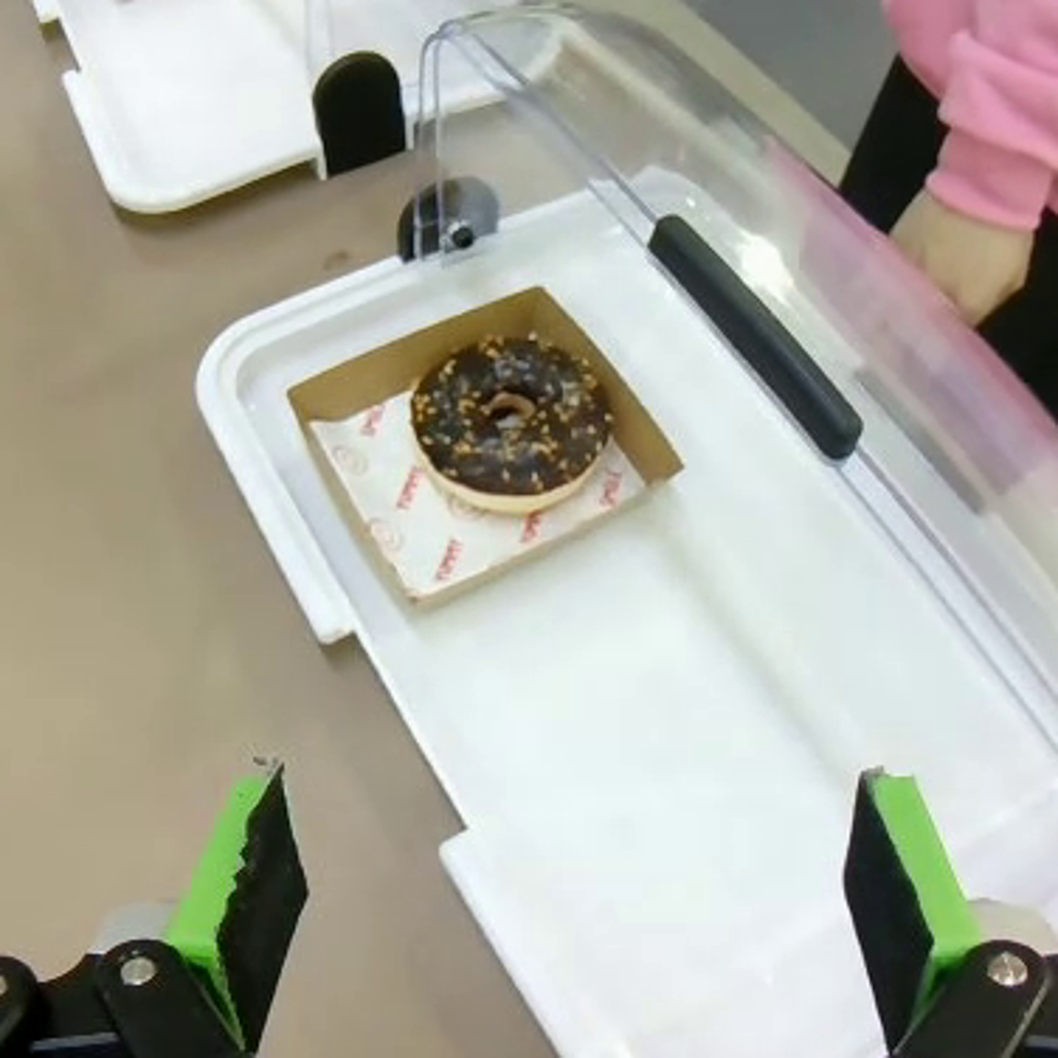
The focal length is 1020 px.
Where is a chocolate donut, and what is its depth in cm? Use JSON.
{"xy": [510, 417], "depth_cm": 47.6}
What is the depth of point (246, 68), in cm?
63.8
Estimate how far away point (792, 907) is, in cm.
39.4
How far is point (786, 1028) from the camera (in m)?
0.37
